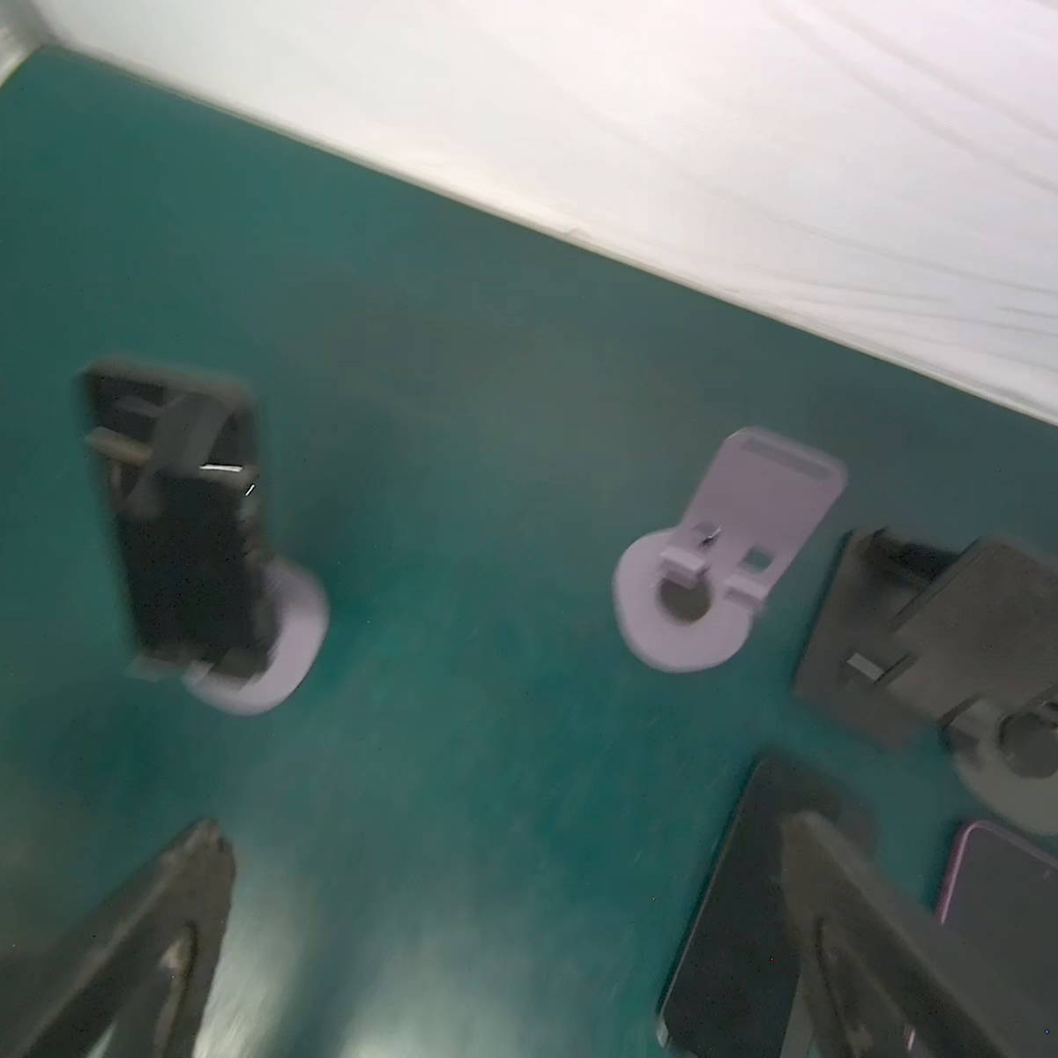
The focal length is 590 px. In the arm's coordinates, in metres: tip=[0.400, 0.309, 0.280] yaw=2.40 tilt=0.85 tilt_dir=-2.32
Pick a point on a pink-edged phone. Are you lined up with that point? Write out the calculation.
Pink-edged phone: at (1017, 901)
Spot straight below the gripper: (480, 804)
Offset right in the picture ~ 0.297 m
Offset up in the picture ~ -0.045 m
Picture right, in the arm's axes = (cos(yaw), sin(yaw)) = (cos(2.40), sin(2.40)) = (-0.737, 0.675)
Picture up, in the arm's axes = (-sin(yaw), cos(yaw)) = (-0.675, -0.737)
Move = offset right * picture right + offset up * picture up = 0.297 * (-0.737, 0.675) + (-0.045) * (-0.675, -0.737) = (-0.189, 0.234) m
Target = tip + move = (0.400, 0.309) + (-0.189, 0.234) = (0.211, 0.543) m
Length of the move = sqrt((-0.189)**2 + 0.234**2) = 0.301 m
Lined up (within 0.02 m)? 0.301 >= 0.02, so no
